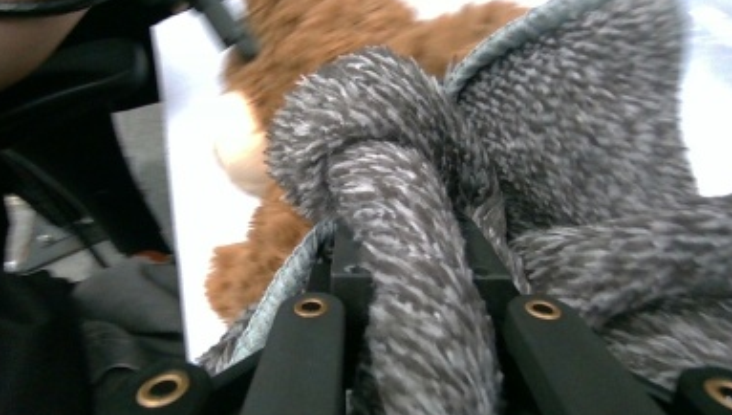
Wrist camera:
Prompt: Between the grey cloth @ 568,173 and the spot at 4,314, how much farther out is the latter?
Response: by 140 millimetres

Prompt: Between the spot at 354,364 and the spot at 41,117, how much farther out is the latter?
Response: by 292 millimetres

Prompt: Between the spot at 666,131 and the spot at 230,31, how much farther out is the latter?
Response: by 77 millimetres

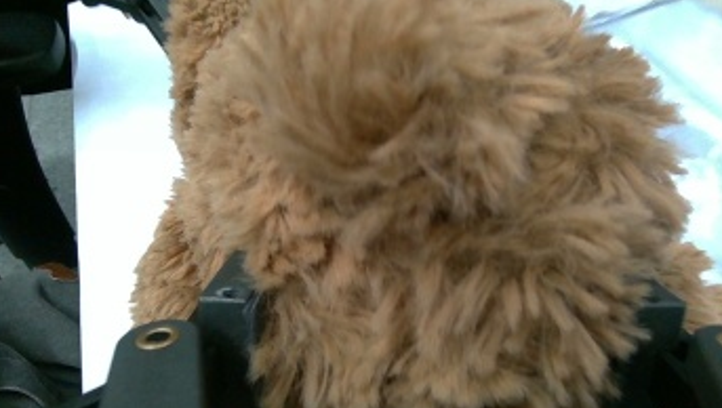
Prompt: Between the spot at 704,356 and the spot at 57,120, how much farther out is the latter?
Response: by 1429 millimetres

